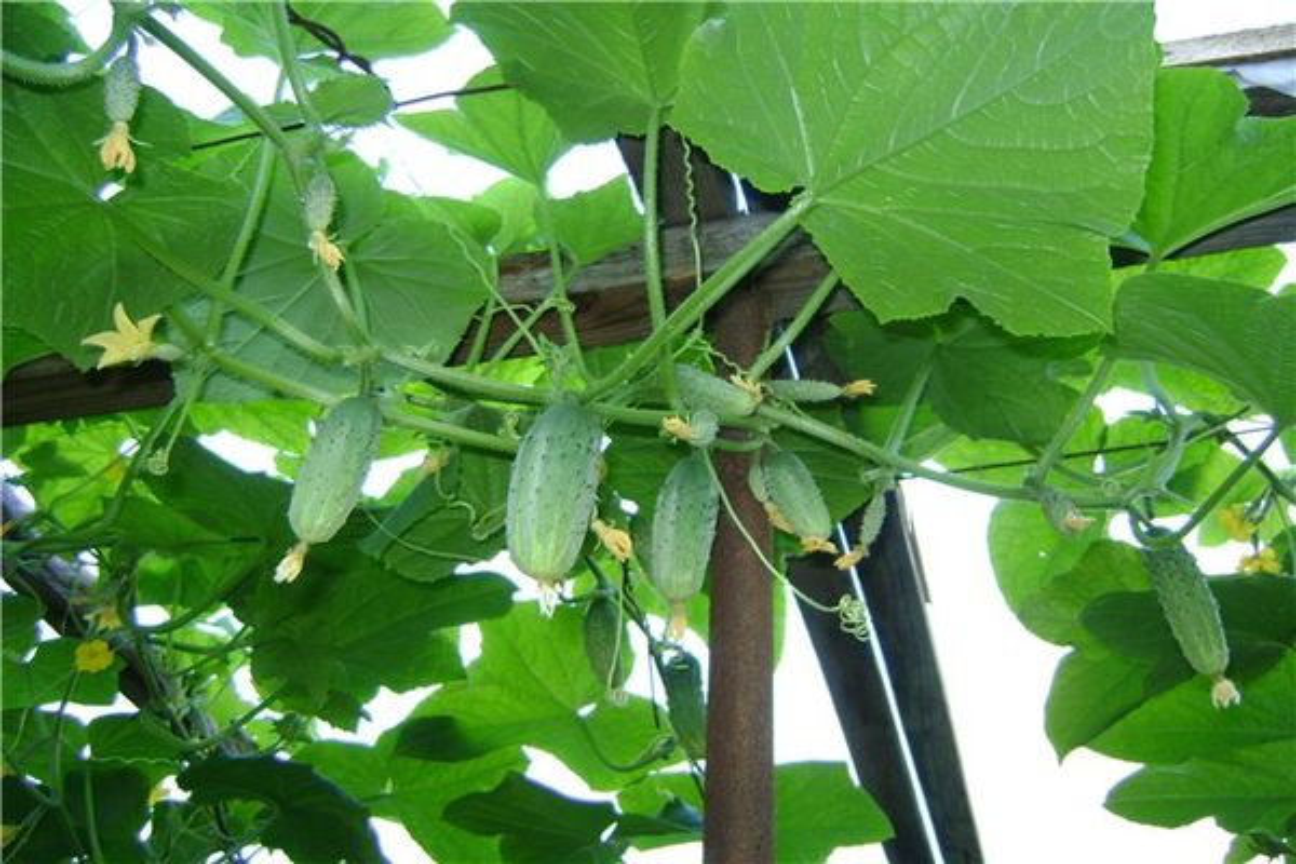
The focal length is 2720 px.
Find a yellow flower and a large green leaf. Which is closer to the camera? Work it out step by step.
Yellow flower: pixel (126, 340), depth ≈ 131.3 cm
Large green leaf: pixel (379, 264), depth ≈ 151.4 cm
Comparison: 131.3 < 151.4
Closer to the camera: yellow flower
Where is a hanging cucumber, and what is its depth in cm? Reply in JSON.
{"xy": [331, 478], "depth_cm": 122.2}
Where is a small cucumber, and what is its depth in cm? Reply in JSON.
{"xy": [683, 536], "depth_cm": 128.8}
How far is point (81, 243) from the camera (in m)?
1.41
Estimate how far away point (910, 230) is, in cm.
129.8
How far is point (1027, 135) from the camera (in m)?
1.23
